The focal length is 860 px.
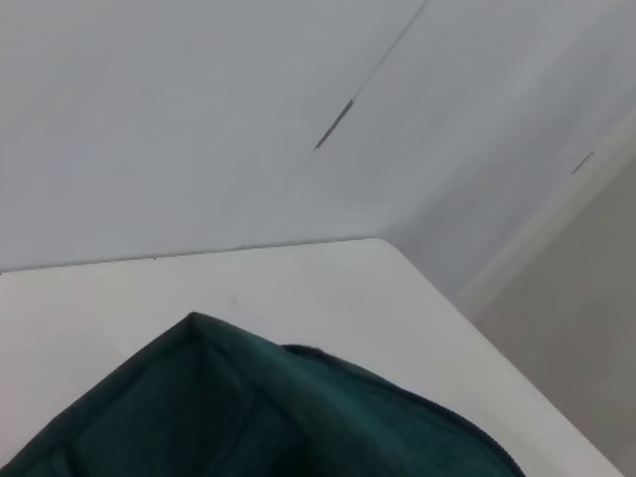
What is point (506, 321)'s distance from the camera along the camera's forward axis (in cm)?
169.8

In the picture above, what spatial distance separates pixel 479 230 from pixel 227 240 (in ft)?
1.952

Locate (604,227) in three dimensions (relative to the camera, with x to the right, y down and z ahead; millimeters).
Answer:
(514, -19, 1605)

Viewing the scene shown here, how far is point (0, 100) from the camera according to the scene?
1.217ft

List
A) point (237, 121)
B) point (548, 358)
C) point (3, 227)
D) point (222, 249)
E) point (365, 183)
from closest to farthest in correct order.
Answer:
point (3, 227) → point (237, 121) → point (222, 249) → point (365, 183) → point (548, 358)

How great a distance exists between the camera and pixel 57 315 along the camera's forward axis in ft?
1.558

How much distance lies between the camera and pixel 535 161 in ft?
3.550

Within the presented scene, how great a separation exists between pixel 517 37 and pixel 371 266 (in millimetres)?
239

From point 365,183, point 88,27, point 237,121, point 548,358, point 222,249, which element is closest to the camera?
point 88,27

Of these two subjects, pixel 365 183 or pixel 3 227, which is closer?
pixel 3 227

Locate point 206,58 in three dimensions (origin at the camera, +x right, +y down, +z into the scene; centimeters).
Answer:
(-5.8, -9.4, 45.2)

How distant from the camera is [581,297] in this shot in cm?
162.5

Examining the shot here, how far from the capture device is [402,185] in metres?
0.817

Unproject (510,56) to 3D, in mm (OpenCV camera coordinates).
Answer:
(163, -155, 752)

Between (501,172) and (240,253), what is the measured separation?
451mm

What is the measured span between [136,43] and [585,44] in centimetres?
58.3

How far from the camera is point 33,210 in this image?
17.62 inches

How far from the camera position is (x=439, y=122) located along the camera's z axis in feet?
2.481

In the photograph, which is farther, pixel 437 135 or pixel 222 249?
pixel 437 135

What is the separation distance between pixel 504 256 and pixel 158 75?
42.20 inches

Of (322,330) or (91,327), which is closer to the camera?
(91,327)

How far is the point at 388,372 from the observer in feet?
2.232

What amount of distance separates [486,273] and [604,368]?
351 millimetres
